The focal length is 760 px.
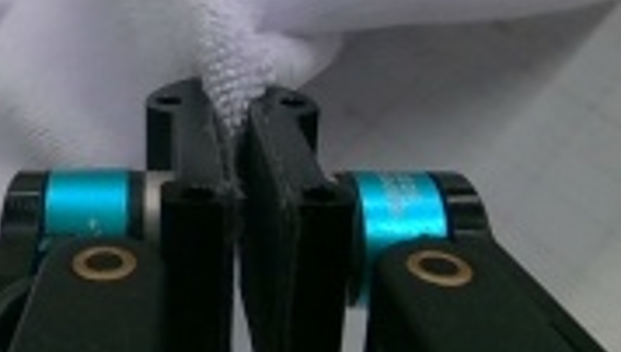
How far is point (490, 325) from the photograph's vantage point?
70 mm

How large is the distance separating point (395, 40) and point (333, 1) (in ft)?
0.364

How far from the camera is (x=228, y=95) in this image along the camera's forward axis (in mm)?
115

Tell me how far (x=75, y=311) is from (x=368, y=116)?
18.9 centimetres

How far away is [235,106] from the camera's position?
4.48 inches

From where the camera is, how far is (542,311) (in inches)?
2.86

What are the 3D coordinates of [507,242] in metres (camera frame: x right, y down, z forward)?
(0.054, 0.018, 0.233)

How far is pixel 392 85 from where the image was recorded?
0.256 metres

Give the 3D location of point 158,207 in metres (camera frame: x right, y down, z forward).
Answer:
(-0.017, 0.003, 0.081)

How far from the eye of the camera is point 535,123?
26.0cm

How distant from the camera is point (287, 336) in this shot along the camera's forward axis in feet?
0.279

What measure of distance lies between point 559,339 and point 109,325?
0.037 metres

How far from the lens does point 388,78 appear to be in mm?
258

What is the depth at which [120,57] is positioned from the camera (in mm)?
145

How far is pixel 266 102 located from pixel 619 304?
0.503 feet

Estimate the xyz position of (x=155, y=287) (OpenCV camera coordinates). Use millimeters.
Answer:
(-14, 10, 68)
